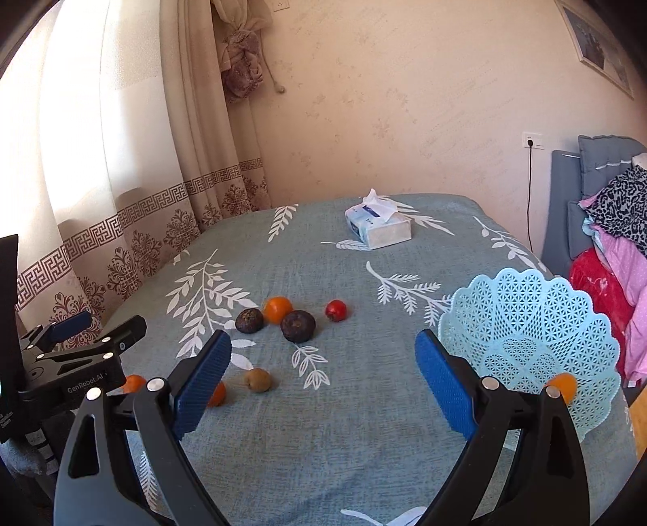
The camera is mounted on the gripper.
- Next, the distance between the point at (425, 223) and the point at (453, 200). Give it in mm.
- Approximately 139 millimeters
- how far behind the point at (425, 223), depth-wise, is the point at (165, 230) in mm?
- Approximately 118 millimeters
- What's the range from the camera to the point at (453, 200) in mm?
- Approximately 555 millimeters
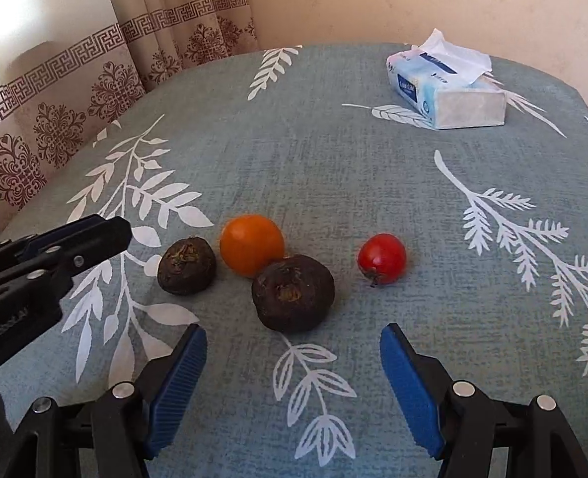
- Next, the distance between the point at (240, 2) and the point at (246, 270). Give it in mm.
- Approximately 1049 millimeters
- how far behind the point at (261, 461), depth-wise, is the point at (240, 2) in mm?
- Approximately 687 millimeters
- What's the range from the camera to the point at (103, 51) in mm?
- Approximately 405 millimeters
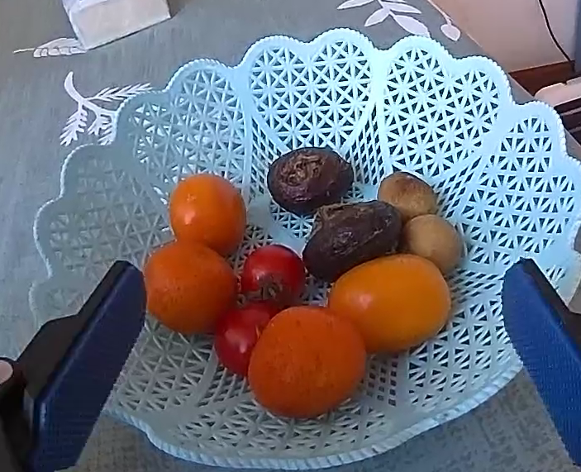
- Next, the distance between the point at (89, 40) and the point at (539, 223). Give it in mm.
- Approximately 407 millimeters
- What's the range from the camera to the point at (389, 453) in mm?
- Approximately 157 millimeters
